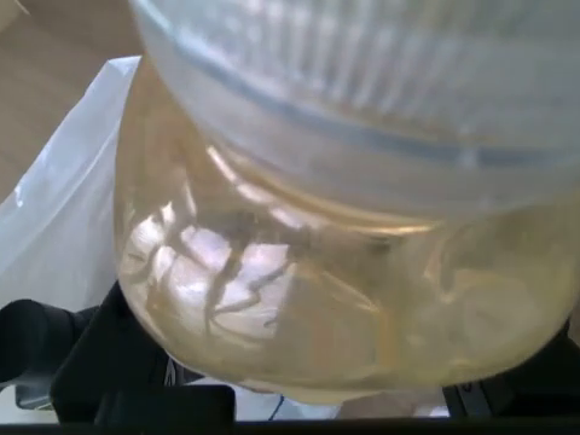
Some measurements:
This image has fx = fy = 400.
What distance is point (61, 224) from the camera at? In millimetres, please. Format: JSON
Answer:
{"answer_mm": 261}
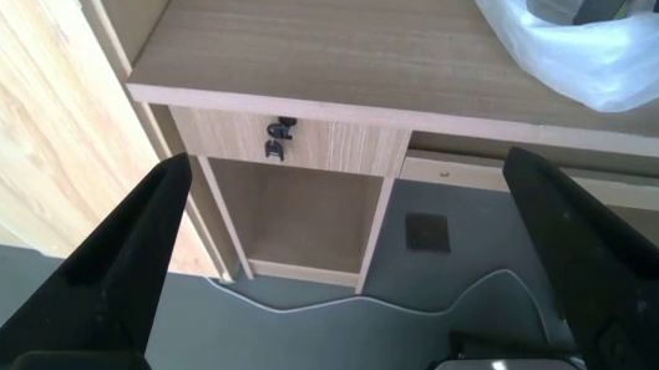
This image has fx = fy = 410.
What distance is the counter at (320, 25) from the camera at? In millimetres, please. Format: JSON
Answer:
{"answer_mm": 487}
